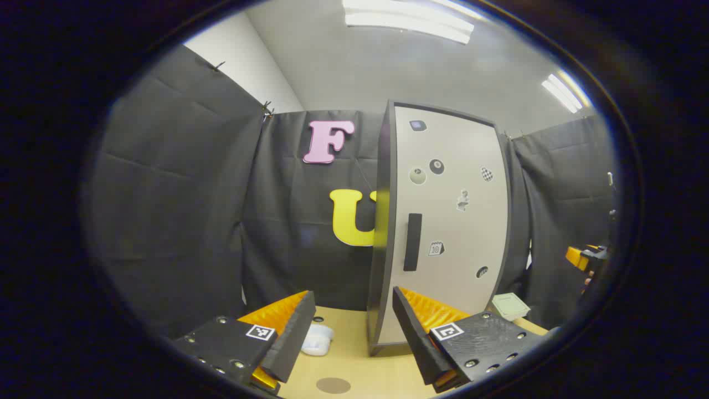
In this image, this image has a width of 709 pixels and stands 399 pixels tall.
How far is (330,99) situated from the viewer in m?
2.46

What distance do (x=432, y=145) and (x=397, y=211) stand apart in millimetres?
201

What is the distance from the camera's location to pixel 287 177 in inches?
37.84

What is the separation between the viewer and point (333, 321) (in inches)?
26.86

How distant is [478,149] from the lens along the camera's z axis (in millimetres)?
373

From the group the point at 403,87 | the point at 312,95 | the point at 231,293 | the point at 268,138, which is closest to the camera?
the point at 231,293

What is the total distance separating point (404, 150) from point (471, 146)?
20.3cm

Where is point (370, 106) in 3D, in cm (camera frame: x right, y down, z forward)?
(26.7, -178.6, 246.6)

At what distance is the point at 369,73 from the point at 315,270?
8.989 ft

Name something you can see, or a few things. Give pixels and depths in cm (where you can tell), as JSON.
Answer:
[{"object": "cabinet door", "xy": [448, 221], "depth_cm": 35.7}, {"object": "black cloth", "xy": [177, 210]}]

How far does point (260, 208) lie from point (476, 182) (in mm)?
1008

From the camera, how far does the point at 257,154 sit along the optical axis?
98.2 centimetres

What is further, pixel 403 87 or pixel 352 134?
pixel 403 87

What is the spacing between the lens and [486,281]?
350 mm

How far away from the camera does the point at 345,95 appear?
233.7cm

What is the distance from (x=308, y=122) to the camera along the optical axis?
1.05 metres

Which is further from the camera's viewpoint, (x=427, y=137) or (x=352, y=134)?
(x=352, y=134)

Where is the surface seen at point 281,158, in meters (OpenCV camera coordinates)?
(-0.442, -0.317, 0.989)
